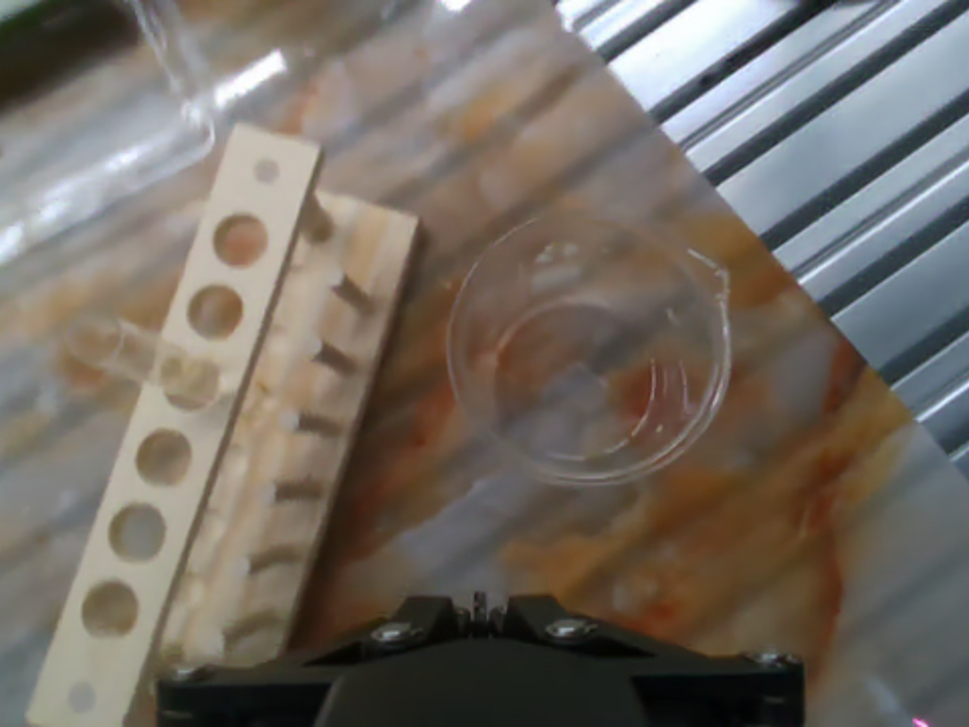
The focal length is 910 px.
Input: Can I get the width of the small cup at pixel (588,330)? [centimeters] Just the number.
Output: 13.0
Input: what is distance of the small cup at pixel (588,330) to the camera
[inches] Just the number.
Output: 16.6
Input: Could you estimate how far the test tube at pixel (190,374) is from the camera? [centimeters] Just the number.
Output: 34.2
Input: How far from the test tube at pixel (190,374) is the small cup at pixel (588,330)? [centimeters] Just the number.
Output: 17.7
